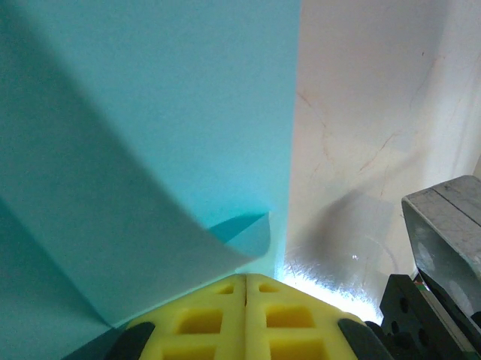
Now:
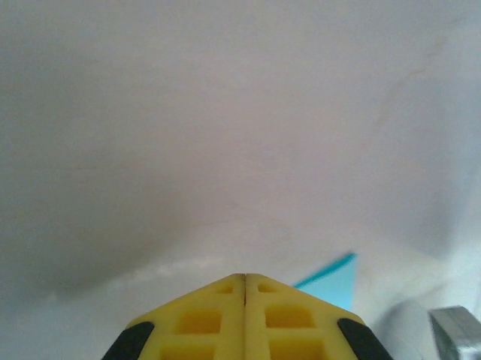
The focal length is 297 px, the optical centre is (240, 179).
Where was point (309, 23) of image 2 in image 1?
out of view
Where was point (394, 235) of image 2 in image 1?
[361, 20]
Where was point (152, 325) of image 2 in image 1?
on the gripper
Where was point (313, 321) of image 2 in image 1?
on the gripper
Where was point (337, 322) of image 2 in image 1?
on the gripper
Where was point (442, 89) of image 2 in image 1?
out of view
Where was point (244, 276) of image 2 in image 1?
on the gripper
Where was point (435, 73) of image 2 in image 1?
out of view
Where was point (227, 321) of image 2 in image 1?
on the gripper
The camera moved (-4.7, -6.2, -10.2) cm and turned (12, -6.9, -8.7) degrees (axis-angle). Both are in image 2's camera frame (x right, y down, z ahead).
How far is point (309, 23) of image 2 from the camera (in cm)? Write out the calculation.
Match in image 1: out of view, so can't triangulate
Depth ~ 11.1 cm
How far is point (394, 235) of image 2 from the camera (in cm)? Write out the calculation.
Match in image 1: (361, 20)
Lens distortion: small
Corrected for the turn = (361, 20) rotated by (-12, 6.9, 8.7) degrees = (411, 108)
Parallax in y = 108 - 235 = -127 px
Pixels from centre = 108 - 179 = -71 px
Depth = (focal length * move down - pixels from centre * move ahead) / parallax = (297 * (-6.2) - (-71) * (-10.2)) / (-127) = (-1841.4 - 724.2) / (-127) = -2565.6 / (-127) = 20.2 cm
